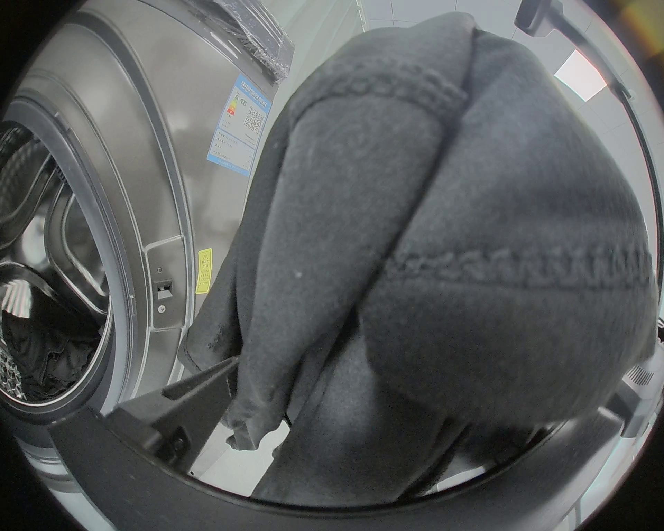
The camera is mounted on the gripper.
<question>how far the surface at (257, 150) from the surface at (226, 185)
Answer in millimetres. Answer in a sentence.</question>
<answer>The direct distance between the surface at (257, 150) and the surface at (226, 185) works out to 67 millimetres.</answer>
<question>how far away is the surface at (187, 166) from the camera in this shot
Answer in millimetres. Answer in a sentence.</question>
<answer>The surface at (187, 166) appears at a camera distance of 126 millimetres.</answer>
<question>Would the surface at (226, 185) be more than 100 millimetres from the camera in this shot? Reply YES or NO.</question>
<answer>YES</answer>
